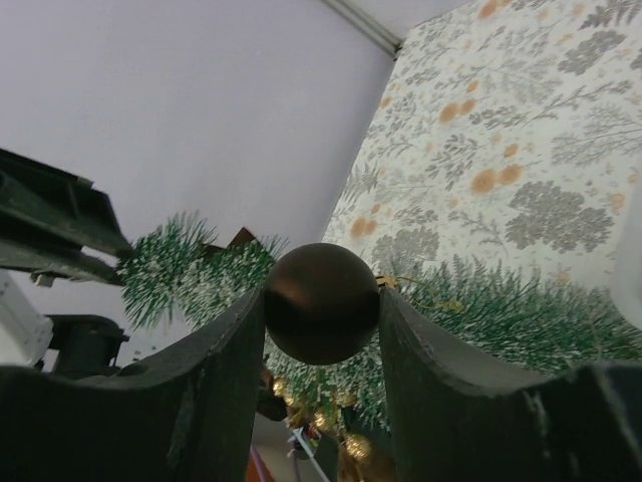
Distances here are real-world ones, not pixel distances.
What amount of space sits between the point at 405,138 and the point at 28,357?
2.217 ft

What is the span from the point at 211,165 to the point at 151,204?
0.474ft

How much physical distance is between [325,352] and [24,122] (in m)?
0.791

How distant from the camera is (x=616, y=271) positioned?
0.940 feet

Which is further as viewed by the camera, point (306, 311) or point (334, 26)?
point (334, 26)

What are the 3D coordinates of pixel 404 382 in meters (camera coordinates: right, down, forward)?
(0.020, 0.034, 0.096)

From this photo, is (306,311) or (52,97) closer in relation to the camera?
(306,311)

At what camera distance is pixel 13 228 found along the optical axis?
8.39 inches

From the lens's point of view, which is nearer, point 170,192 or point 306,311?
point 306,311

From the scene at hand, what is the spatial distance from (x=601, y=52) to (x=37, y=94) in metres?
0.866

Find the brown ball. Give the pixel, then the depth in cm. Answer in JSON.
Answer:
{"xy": [321, 301], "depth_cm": 13.4}

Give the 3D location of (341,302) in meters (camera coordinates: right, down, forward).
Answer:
(0.006, 0.020, 0.135)

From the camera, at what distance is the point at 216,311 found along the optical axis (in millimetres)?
215

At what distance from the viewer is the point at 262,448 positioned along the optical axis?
72.2cm

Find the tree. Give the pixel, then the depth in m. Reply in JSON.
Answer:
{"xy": [482, 316], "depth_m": 0.248}

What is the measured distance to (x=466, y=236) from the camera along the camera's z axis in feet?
1.801

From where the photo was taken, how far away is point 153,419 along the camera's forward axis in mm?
52

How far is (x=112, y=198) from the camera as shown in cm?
75.9

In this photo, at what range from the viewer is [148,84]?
2.461 ft
